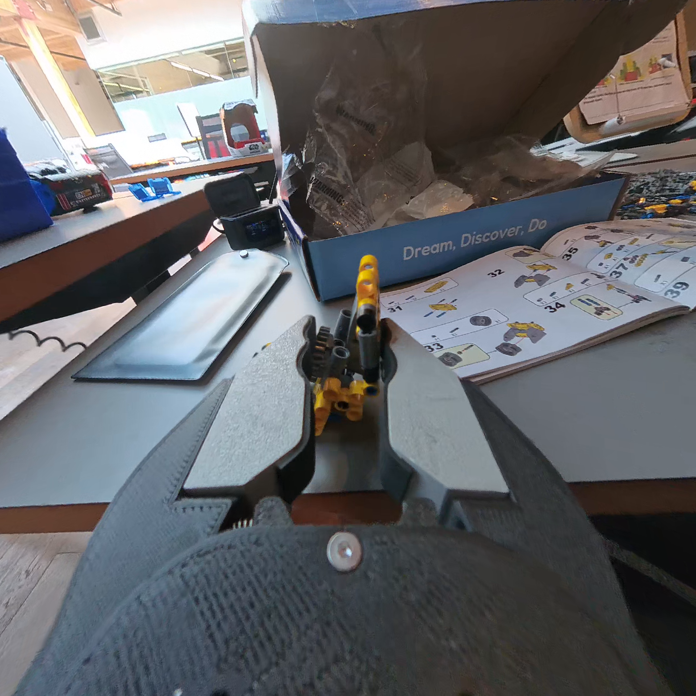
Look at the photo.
the flat black pouch at pixel [188, 324] range from camera ... 258 mm
the small black case at pixel [248, 222] distance from lens ... 396 mm
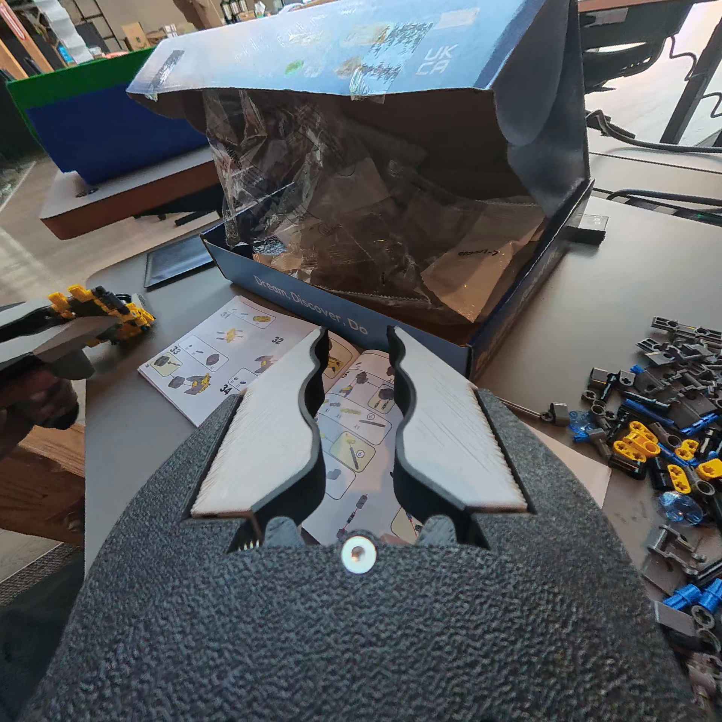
the open instruction booklet at pixel [219, 351] range from camera ... 296 mm
the spot at [296, 56] distance from lens ... 148 mm
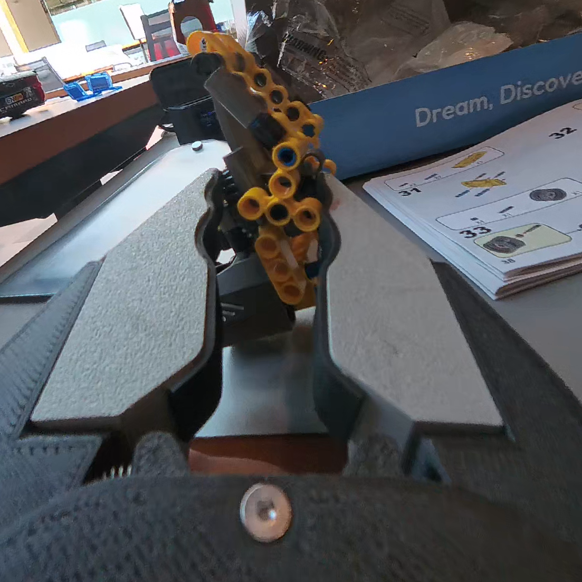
the spot at [432, 286] range from camera ... 90 mm
the spot at [286, 468] distance from lens ... 139 mm
